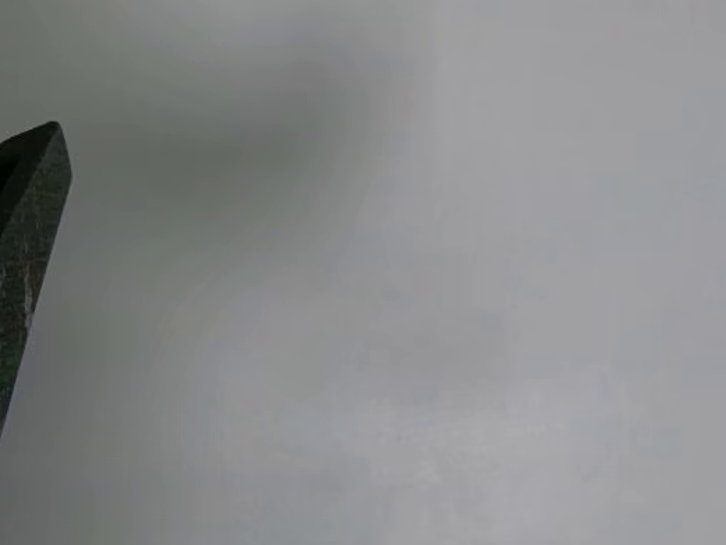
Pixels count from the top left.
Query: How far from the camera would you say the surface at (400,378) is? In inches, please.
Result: 10.7 inches.
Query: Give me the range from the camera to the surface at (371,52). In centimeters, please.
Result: 26.3 centimeters.
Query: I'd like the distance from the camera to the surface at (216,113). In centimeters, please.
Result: 25.8 centimeters.
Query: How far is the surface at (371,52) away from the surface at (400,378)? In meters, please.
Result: 0.097 meters.
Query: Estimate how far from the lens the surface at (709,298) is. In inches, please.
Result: 11.2 inches.
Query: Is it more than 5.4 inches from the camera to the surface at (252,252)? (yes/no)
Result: Yes.
